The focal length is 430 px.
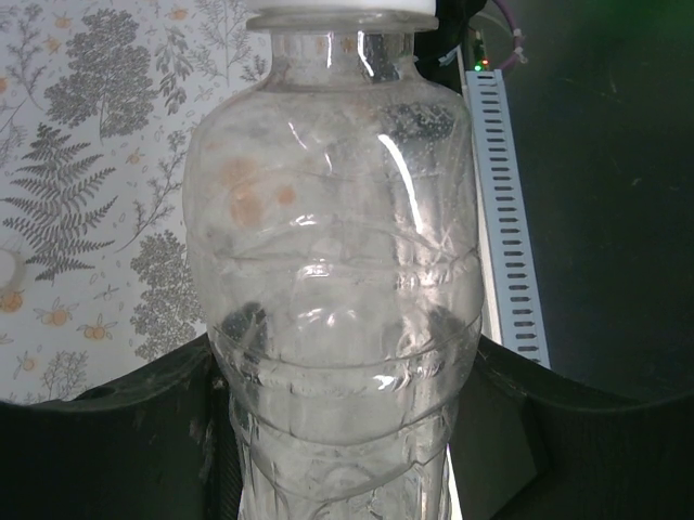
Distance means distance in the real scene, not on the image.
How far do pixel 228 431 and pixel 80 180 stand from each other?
14.71 inches

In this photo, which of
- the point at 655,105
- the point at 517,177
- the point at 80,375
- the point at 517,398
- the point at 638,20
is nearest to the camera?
the point at 517,398

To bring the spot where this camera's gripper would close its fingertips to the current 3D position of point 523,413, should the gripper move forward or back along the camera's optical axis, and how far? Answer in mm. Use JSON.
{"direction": "back", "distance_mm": 81}

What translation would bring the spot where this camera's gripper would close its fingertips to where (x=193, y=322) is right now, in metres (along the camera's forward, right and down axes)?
(0.214, -0.129, 0.034)

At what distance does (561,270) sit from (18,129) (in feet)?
1.748

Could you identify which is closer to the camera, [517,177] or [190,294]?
[190,294]

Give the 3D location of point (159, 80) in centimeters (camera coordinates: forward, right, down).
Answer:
(42.6, -18.5, -18.2)

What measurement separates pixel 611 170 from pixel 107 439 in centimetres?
49.9

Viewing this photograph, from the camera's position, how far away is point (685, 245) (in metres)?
0.415

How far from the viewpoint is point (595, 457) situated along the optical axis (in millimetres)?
51

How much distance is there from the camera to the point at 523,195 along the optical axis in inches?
16.44

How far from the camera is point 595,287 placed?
39.7 centimetres

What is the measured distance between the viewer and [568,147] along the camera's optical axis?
0.436 m

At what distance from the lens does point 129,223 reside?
1.257ft

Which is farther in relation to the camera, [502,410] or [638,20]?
[638,20]

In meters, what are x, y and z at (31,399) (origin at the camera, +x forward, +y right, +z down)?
(0.338, -0.250, 0.111)

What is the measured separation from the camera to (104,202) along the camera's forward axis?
0.387 metres

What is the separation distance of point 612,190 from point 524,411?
1.457 feet

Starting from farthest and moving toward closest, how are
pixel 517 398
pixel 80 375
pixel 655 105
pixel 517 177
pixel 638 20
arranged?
pixel 638 20 → pixel 655 105 → pixel 517 177 → pixel 80 375 → pixel 517 398

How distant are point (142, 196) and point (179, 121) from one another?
0.276 ft

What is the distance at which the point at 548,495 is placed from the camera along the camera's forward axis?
2.56 inches

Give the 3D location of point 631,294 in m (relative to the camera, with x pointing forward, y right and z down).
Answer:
(0.397, 0.273, 0.031)

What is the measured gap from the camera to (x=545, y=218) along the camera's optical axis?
0.413m

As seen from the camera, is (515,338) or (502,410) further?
(515,338)

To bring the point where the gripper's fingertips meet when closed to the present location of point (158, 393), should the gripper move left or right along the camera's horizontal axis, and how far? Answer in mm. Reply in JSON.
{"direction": "left", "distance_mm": 34}

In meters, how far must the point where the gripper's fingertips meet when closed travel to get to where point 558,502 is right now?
0.094

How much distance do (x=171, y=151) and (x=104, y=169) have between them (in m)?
0.064
